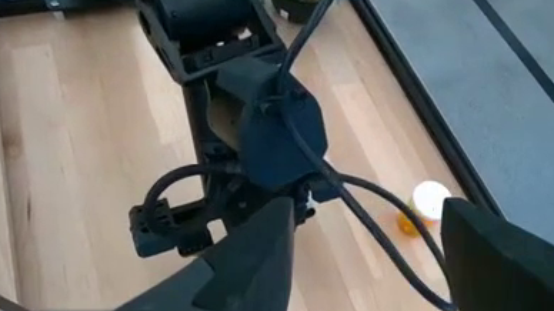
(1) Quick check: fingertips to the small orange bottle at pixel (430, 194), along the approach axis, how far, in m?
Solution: ~0.355 metres
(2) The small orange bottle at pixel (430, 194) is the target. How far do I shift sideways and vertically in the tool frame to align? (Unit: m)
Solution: right: 0.111 metres; down: 0.174 metres
